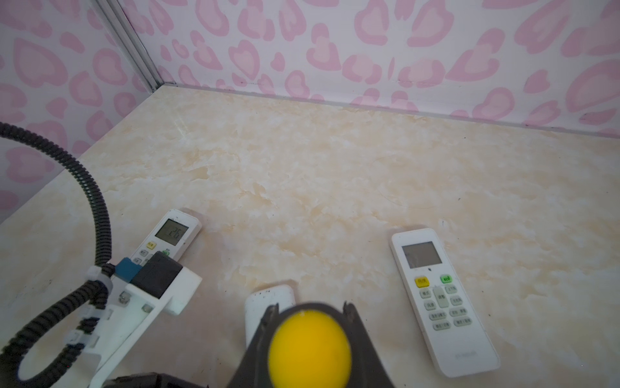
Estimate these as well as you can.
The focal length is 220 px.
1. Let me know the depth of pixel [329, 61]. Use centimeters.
The camera sees pixel [329, 61] at a depth of 42.7 cm.
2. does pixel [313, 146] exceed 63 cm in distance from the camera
No
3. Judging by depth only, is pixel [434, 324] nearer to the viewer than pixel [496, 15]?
Yes
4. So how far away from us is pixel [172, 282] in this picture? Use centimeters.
The picture puts pixel [172, 282] at a depth of 17.8 cm.
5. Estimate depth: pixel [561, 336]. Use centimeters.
Seen from the camera, pixel [561, 336] lies at a depth of 21.1 cm.
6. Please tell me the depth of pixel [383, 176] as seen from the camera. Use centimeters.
Pixel [383, 176] sits 33.6 cm from the camera.
